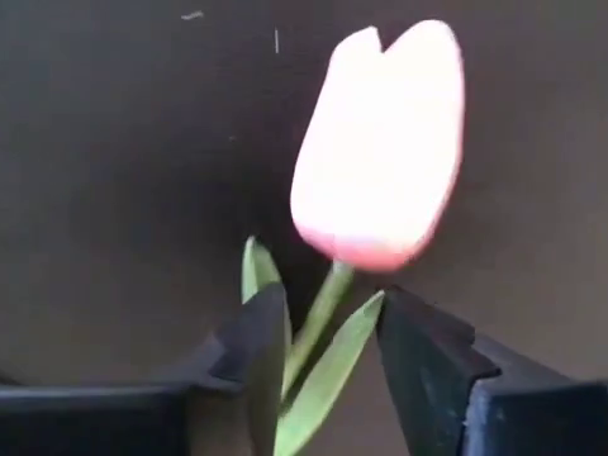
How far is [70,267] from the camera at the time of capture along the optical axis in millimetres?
110

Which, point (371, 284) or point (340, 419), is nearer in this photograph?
point (371, 284)

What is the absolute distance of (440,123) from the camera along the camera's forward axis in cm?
8.3

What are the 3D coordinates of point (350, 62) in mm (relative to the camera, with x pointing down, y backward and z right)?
(-35, -87, 10)

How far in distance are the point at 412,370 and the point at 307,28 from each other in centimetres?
7.4

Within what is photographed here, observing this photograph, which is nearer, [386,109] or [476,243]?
[386,109]

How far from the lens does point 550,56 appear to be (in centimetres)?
9.1

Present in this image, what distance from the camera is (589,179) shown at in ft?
0.336

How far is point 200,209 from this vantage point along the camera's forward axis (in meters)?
0.104

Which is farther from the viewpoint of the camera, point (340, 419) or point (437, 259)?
point (340, 419)

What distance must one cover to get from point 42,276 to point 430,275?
10.6 cm

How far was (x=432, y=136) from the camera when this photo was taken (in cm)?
8.3

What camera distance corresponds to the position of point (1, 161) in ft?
0.321

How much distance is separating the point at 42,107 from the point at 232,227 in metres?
0.052

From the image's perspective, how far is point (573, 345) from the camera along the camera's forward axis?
0.123 m

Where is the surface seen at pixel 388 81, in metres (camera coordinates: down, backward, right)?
(-0.030, -0.084, 0.017)

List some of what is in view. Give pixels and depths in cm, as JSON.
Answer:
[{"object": "pale pink tulip", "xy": [380, 133], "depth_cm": 8.4}]

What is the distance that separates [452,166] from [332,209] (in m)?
0.026
